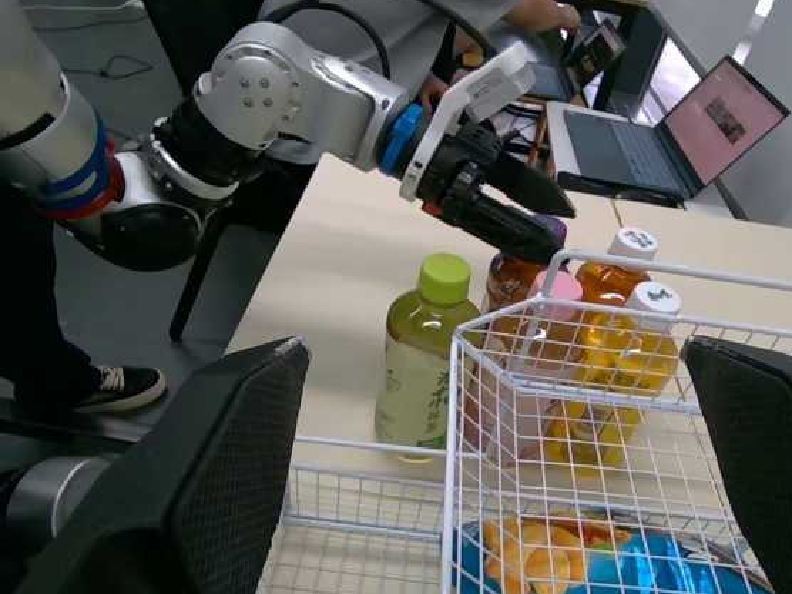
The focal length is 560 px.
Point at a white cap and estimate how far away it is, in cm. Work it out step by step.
Location: (634, 242)
Opposite edges: (614, 239), (656, 247)
Apparent size = √((656 - 614)² + (247 - 239)²) = 43 px
Physical size ≈ 2.7 cm
Depth = focal length · physical size / apparent size = 560 · 2.7 / 43 = 35.2 cm
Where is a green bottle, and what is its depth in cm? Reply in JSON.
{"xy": [422, 319], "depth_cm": 32.1}
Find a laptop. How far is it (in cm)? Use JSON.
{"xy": [670, 160], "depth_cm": 113.1}
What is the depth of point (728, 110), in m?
1.067
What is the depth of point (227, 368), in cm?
7.8
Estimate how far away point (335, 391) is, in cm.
42.1
